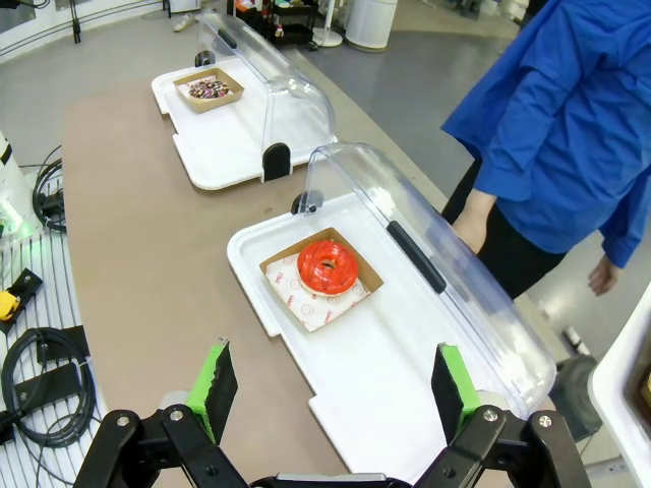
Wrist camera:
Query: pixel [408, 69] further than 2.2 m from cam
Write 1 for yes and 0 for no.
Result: 1
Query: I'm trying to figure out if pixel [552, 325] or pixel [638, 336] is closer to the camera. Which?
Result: pixel [638, 336]
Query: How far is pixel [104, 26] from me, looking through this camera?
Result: 2.87 m
